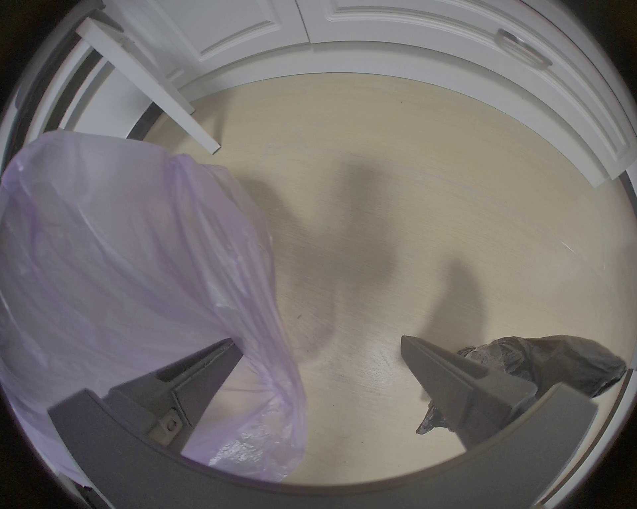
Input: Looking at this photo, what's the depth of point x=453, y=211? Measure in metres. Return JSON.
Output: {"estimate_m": 0.178}
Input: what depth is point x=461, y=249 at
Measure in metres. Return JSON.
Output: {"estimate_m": 0.168}
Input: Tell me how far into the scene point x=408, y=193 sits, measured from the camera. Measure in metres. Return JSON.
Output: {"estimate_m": 0.196}
